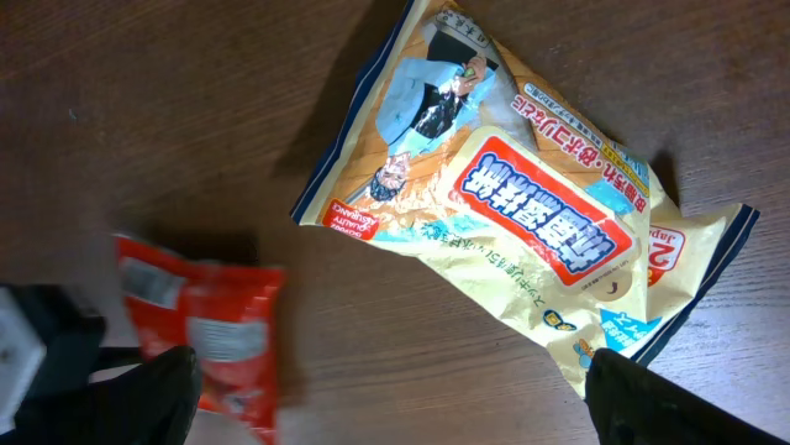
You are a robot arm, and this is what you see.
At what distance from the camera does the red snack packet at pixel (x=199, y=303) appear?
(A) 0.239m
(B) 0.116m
(A) 0.239m
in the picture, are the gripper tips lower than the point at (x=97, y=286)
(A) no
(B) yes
(B) yes
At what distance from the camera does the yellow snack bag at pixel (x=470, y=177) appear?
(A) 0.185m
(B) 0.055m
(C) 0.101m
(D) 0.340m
(A) 0.185m
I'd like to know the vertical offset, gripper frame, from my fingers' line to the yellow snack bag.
Up by 0.012m.
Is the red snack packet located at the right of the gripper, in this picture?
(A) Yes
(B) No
(B) No
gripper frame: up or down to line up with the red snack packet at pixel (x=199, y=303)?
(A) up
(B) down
(B) down
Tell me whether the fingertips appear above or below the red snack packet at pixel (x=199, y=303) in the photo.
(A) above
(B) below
(B) below
